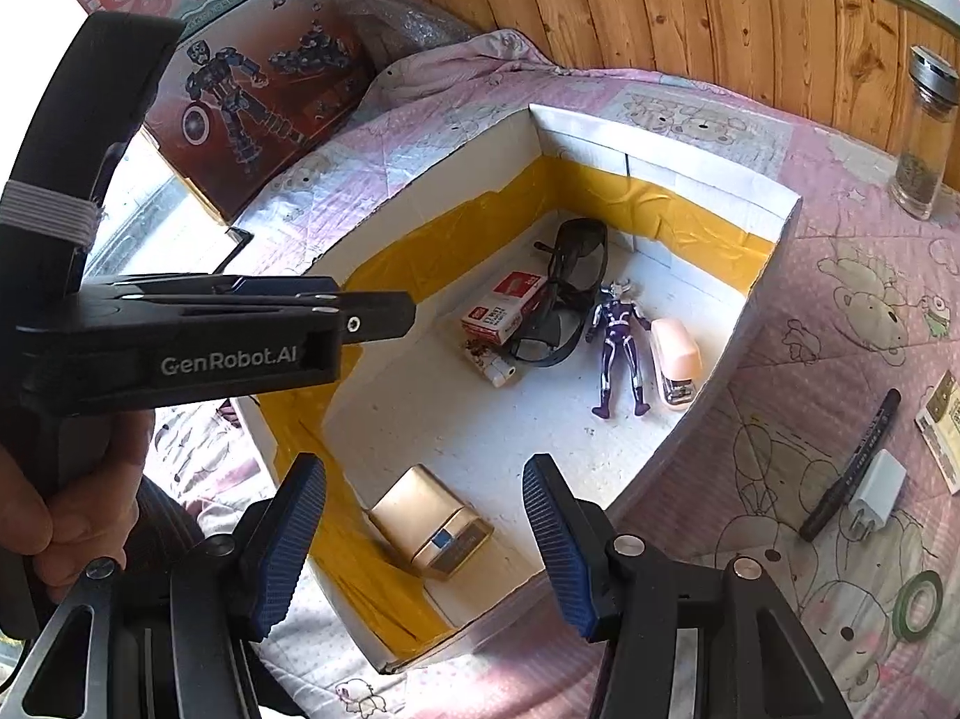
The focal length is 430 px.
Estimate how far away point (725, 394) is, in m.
0.231
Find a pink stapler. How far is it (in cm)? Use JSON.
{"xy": [678, 367], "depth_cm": 21.9}
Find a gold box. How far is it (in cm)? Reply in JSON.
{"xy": [430, 528], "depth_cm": 21.7}
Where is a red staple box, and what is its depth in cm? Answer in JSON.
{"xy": [503, 305], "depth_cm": 31.3}
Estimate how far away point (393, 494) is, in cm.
23.7
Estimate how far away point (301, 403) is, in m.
0.317
